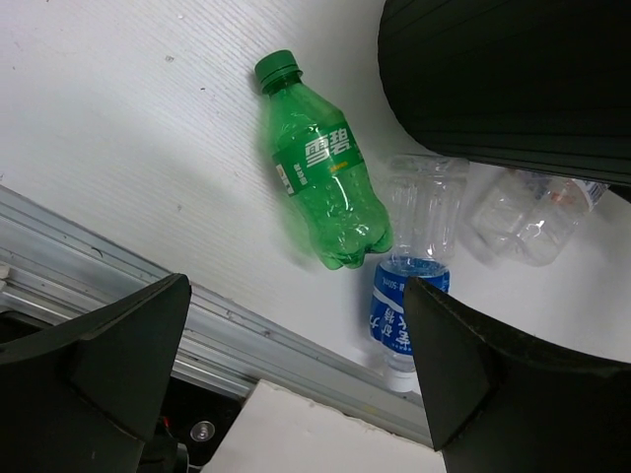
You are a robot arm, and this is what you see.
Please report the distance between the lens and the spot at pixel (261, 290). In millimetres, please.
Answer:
326
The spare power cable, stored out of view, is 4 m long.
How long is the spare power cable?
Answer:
The spare power cable is 4 m long.
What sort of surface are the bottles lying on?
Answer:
They are lying on a flat, whitish surface with a metal-looking rail along one edge.
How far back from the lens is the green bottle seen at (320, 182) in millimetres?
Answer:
261
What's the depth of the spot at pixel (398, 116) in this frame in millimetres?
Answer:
322
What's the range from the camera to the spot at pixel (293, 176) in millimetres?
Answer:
267
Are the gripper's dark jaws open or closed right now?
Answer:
They are open.
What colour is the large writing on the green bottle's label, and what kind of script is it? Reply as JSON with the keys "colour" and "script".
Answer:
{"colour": "white", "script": "Chinese characters"}
